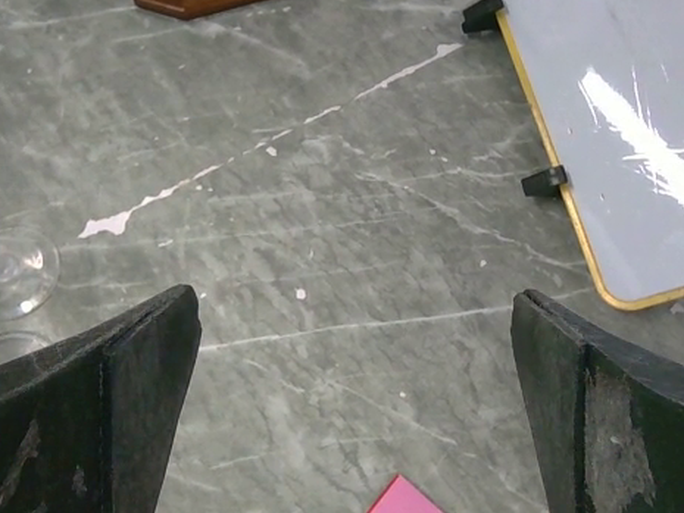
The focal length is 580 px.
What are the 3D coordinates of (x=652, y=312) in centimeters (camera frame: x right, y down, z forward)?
(21.9, 4.0, 39.6)

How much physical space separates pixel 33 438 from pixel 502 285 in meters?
0.361

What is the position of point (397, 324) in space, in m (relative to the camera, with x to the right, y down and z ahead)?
(0.039, 0.046, 0.401)

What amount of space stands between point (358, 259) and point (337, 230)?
2.7 cm

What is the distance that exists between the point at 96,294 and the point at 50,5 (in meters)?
0.253

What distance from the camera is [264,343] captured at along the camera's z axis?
40.2cm

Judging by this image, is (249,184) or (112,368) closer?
(112,368)

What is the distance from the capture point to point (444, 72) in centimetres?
45.0

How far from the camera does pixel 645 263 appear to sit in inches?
14.26

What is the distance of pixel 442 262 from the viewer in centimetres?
41.1

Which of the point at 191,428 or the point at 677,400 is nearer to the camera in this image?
the point at 677,400

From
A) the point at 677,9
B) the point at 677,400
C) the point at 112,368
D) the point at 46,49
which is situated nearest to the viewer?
the point at 677,400

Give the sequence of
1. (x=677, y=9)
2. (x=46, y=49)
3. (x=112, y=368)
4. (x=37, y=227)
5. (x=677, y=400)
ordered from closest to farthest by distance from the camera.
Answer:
(x=677, y=400) → (x=112, y=368) → (x=677, y=9) → (x=37, y=227) → (x=46, y=49)

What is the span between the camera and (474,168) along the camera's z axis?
0.428 metres

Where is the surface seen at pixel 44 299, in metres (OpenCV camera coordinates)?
(-0.207, 0.029, 0.417)

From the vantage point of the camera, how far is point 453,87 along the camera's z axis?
44.6cm

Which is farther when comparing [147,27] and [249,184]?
[147,27]

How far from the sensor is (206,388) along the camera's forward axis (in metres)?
0.396

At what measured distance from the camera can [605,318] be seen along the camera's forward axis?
0.396 metres

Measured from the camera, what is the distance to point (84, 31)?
1.548ft

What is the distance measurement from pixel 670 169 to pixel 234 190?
0.300 meters

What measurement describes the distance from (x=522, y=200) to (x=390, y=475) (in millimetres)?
213

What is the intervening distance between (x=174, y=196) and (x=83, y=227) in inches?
2.69
